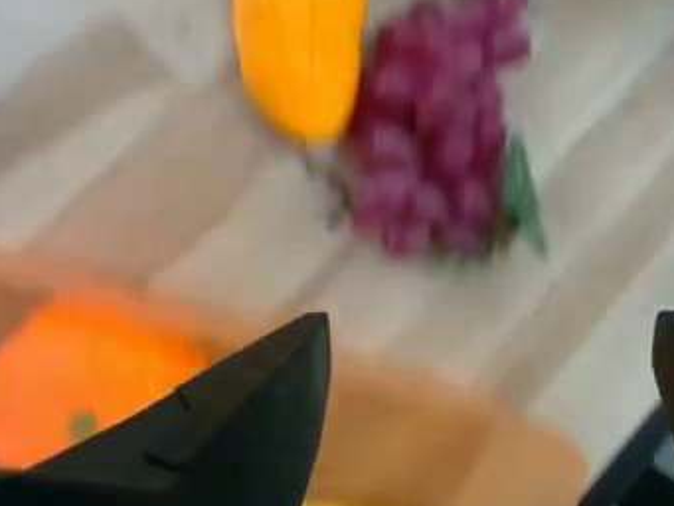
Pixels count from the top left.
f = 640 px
What distance separates pixel [202, 289] from the camera?
274 mm
Check which of pixel [392, 277] and pixel [421, 159] is farther from the camera.
Pixel [392, 277]
Depth of pixel [163, 123] from the viewer?
262 mm
Estimate the real-world distance between pixel [463, 40] and pixel [273, 2].
72 mm
Camera distance of pixel [273, 2]?
218 mm
